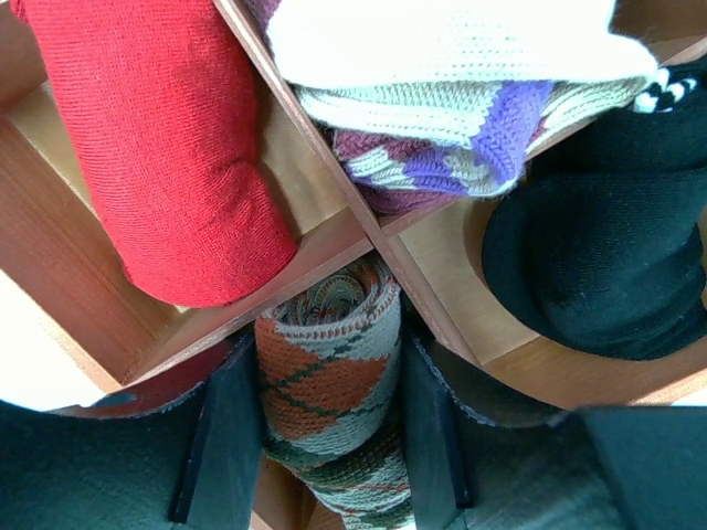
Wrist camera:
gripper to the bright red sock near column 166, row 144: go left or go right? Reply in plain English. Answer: In the photo, the bright red sock near column 166, row 144 is found to the left of the gripper.
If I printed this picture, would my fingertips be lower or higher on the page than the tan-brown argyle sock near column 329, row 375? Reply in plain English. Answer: In the picture, the fingertips appear higher than the tan-brown argyle sock near column 329, row 375.
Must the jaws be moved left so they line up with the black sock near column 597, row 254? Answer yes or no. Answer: No
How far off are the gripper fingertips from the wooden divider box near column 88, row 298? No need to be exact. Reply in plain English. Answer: The Euclidean distance from the gripper fingertips to the wooden divider box near column 88, row 298 is 8cm.
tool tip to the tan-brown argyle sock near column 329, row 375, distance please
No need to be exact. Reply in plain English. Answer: The gap from the gripper tips to the tan-brown argyle sock near column 329, row 375 is around 5cm.
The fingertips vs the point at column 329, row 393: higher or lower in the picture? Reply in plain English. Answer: The fingertips are higher in the picture.
